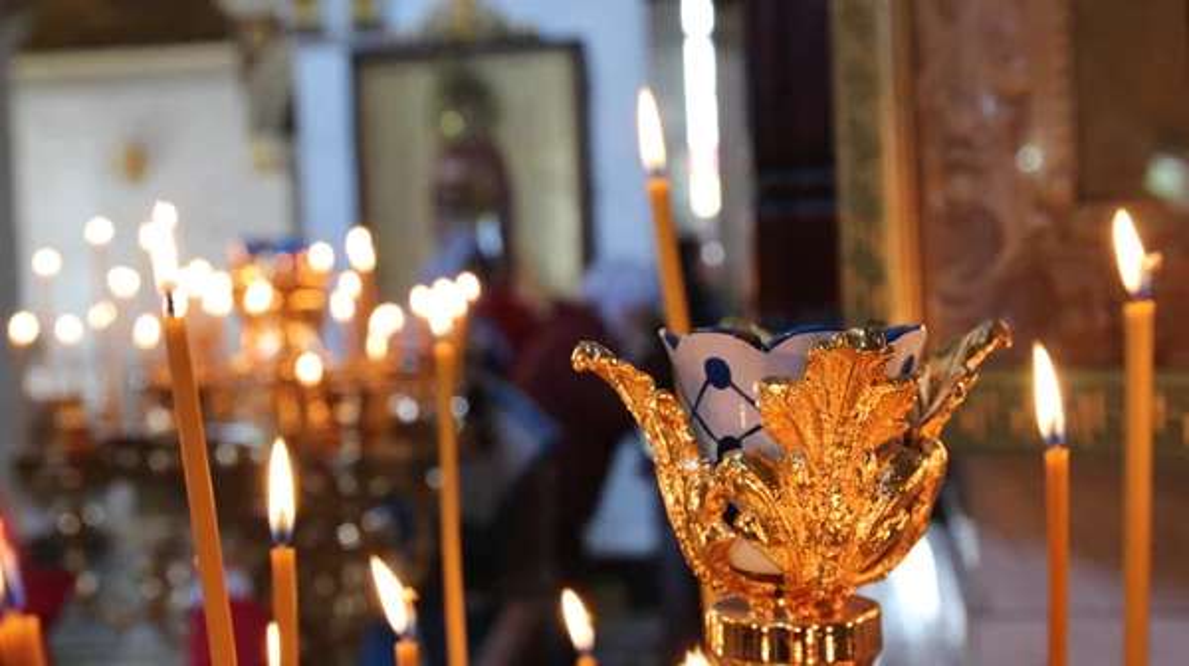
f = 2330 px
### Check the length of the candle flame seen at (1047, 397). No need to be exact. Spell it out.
thirty millimetres

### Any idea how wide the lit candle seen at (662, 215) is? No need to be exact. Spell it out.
seven millimetres

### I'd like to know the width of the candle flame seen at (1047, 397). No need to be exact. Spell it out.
seven millimetres

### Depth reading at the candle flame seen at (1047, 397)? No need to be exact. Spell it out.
six hundred seventy-three millimetres

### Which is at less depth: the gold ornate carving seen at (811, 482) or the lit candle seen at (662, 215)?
the gold ornate carving

